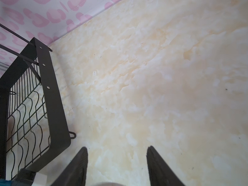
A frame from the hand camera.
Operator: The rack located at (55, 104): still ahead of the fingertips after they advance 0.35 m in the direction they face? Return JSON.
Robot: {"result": false}
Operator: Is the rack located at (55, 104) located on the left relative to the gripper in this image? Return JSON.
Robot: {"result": true}
